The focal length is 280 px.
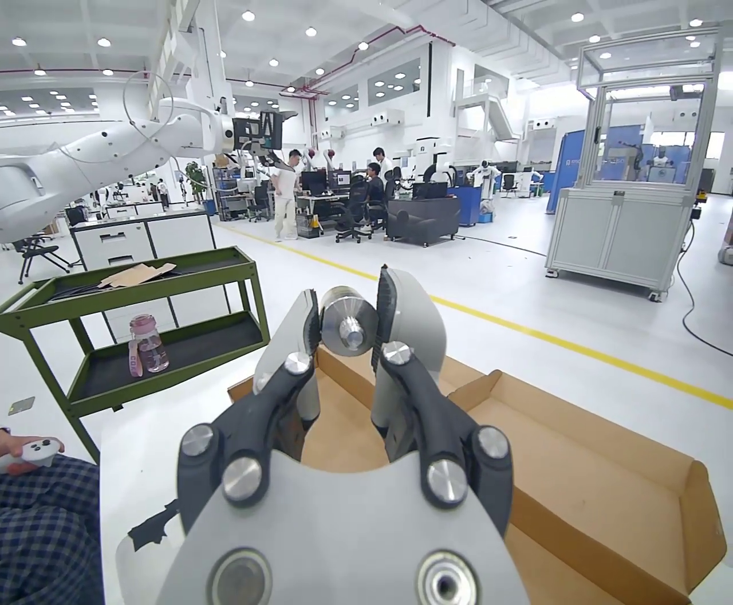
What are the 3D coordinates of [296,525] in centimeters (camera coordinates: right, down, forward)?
(-1.1, 4.5, 5.1)

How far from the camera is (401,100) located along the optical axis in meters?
6.523

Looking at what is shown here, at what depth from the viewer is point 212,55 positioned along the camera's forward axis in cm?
391.9

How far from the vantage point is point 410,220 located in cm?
396.0

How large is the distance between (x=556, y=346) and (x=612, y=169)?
1.918 metres

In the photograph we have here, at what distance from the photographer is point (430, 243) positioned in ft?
13.491

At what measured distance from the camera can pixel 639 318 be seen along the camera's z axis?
1.890 metres

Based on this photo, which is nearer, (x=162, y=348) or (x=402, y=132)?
(x=162, y=348)

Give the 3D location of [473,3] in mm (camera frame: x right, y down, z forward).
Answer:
(1923, -4721, 3977)

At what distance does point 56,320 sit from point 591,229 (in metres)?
3.451

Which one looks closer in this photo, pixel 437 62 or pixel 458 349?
pixel 458 349

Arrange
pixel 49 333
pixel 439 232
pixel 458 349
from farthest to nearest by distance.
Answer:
1. pixel 439 232
2. pixel 49 333
3. pixel 458 349

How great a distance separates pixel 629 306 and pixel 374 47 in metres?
7.141

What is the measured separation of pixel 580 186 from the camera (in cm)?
236.9

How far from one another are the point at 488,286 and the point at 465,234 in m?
2.368

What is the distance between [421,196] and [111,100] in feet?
24.455

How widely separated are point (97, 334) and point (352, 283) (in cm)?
216.9

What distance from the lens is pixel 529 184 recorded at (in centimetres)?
715.0

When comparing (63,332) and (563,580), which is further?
(63,332)

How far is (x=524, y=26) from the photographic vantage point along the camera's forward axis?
471.6 centimetres

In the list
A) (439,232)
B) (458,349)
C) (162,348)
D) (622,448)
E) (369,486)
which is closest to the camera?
(369,486)

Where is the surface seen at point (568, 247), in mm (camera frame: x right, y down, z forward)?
(2066, -463, 2535)

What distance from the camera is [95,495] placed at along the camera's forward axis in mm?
533
